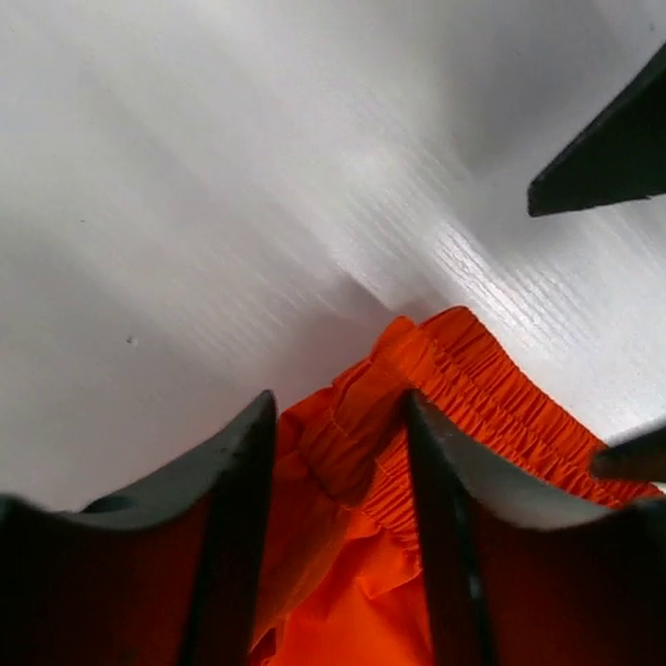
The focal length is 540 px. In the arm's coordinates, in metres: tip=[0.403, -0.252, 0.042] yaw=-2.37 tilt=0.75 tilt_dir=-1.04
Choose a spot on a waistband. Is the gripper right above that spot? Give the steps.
Waistband: at (494, 394)
Spot straight below the gripper: (340, 403)
Error right in the image ≈ 0.050 m
Error up in the image ≈ -0.002 m
Image right, in the arm's axes = (cos(yaw), sin(yaw)) = (cos(-2.37), sin(-2.37)) = (-0.717, -0.697)
Image up, in the arm's axes = (-sin(yaw), cos(yaw)) = (0.697, -0.717)
Move = error right × image right + error up × image up = 0.050 × (-0.717, -0.697) + (-0.002) × (0.697, -0.717) = (-0.037, -0.033) m
Goal = tip + move = (0.403, -0.252) + (-0.037, -0.033) = (0.366, -0.285) m
Distance to move = √((-0.037)² + (-0.033)²) = 0.050 m
Lined up (within 0.02 m)? 0.050 ≥ 0.02, so no
